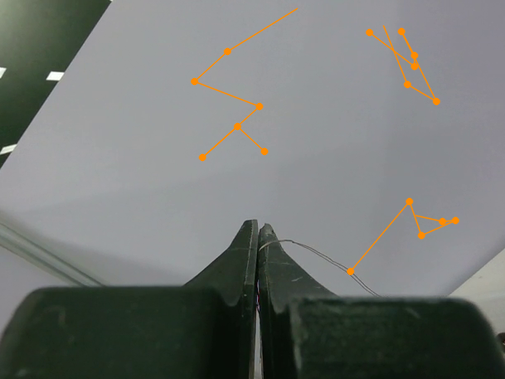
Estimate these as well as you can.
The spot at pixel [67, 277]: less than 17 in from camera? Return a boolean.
false
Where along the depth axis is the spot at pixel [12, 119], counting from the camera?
The depth is 97.2 in.
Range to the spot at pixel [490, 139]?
It's about 25.7 in away.
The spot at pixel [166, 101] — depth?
23.5 in, roughly.
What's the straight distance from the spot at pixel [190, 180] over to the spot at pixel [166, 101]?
roughly 6.1 in
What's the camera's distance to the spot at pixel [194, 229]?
The camera is 26.7 in from the spot at pixel [194, 229].
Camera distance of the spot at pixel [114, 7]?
I'd say 21.5 in.
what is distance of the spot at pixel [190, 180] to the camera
It's 25.4 in away.
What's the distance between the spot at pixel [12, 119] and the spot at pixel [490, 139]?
Roughly 117.3 in.
